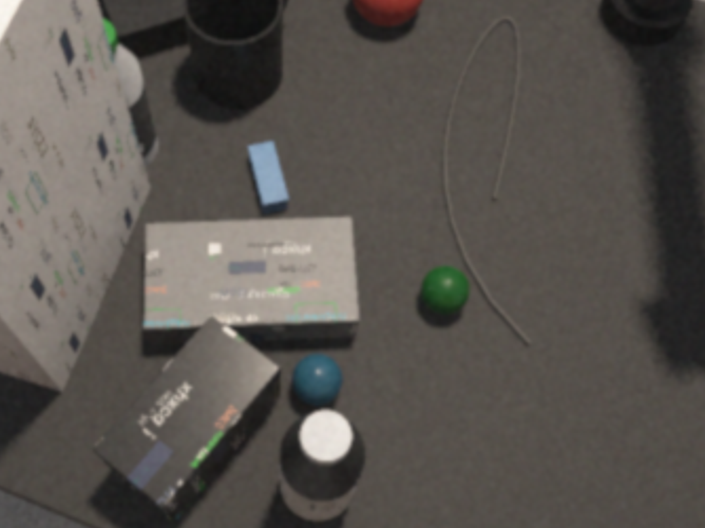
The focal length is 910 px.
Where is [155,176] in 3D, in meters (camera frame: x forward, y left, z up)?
(0.788, 0.173, 0.076)

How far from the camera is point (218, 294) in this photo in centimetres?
70.5

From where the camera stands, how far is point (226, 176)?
79.2 centimetres

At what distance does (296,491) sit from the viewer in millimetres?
581

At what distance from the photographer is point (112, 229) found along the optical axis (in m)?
0.71

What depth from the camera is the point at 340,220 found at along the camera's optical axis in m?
0.74

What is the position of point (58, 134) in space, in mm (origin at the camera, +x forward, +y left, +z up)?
(560, 183, 81)

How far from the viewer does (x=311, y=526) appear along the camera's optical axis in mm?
677

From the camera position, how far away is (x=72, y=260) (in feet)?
2.12

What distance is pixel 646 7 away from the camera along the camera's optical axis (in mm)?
851

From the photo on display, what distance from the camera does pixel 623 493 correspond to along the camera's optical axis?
2.311 feet
